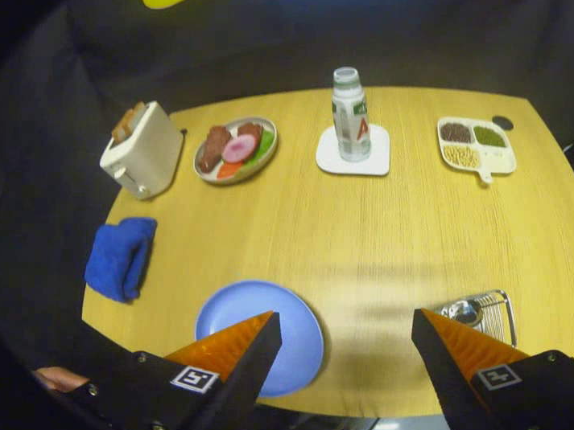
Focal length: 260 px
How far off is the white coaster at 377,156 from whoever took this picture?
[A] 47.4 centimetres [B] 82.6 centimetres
A
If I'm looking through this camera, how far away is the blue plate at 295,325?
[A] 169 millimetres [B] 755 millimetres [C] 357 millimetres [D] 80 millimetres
C
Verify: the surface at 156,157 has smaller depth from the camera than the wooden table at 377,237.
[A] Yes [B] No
B
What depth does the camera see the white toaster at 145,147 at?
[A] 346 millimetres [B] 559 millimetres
B
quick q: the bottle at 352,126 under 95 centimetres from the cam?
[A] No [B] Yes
B
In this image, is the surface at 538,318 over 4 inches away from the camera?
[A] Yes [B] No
A
